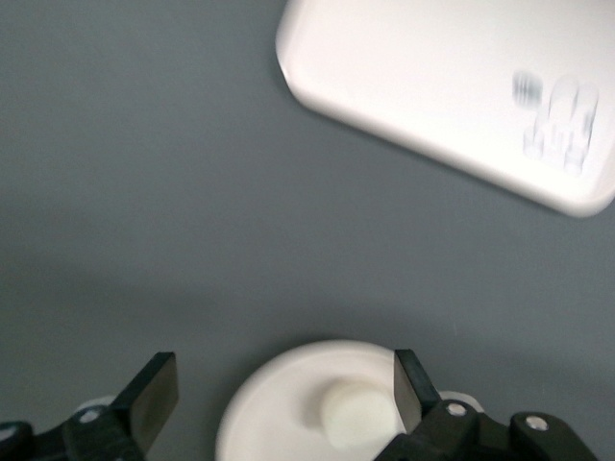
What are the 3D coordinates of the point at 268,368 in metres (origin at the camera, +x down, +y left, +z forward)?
(0.114, 0.036, 0.316)

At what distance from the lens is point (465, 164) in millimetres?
310

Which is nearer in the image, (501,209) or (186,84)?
(186,84)

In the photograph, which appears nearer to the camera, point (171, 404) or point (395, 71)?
point (171, 404)

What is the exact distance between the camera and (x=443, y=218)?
319 millimetres

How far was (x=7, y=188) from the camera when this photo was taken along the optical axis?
0.953 feet

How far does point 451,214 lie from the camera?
1.046 feet

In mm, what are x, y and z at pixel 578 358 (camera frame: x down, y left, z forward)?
(116, -251, 345)

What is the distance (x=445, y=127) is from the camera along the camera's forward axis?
0.302 meters

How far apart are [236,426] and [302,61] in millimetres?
297

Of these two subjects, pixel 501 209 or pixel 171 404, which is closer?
pixel 171 404

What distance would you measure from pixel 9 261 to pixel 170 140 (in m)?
0.163

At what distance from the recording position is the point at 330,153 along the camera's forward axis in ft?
1.000

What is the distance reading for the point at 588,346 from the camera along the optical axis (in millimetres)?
344

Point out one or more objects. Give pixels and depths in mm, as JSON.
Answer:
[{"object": "bun", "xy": [354, 413], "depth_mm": 318}]

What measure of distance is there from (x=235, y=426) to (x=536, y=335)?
10.97 inches

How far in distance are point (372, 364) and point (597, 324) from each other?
8.47 inches

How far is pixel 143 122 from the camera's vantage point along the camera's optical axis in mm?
292
